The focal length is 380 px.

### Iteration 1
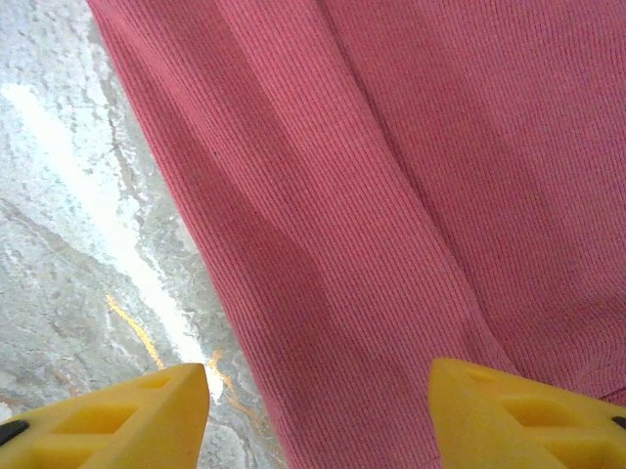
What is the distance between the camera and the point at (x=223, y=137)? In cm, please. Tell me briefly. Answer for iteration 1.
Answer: Maybe 12.1 cm.

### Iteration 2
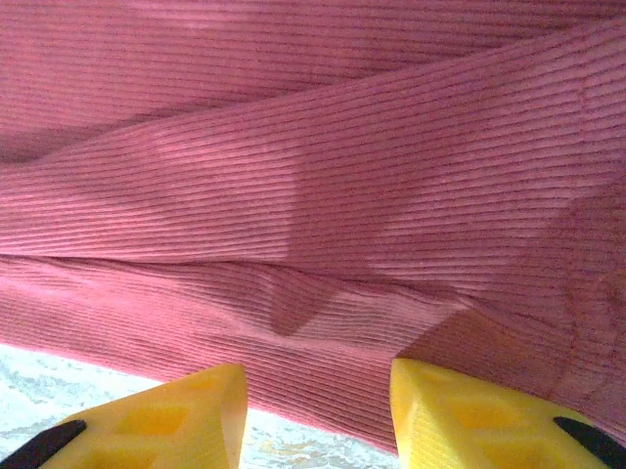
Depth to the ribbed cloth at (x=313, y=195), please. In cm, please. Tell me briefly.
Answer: 8.6 cm from the camera.
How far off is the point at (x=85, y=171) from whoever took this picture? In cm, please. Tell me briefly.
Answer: It's 9.9 cm away.
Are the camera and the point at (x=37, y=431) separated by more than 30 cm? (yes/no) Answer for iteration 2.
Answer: no
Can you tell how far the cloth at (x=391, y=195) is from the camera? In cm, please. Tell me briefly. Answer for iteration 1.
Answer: About 12.3 cm from the camera.
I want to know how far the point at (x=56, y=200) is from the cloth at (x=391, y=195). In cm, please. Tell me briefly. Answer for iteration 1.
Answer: About 11.0 cm apart.
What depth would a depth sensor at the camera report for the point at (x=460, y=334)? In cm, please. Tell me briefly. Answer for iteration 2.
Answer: 9.1 cm, roughly.
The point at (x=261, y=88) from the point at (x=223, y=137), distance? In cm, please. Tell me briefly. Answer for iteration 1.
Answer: It comes to 2.0 cm.
